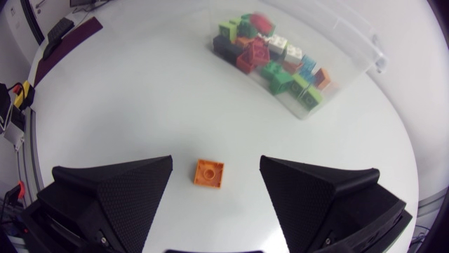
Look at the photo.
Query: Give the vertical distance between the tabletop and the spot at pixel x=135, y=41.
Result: 0.000 meters
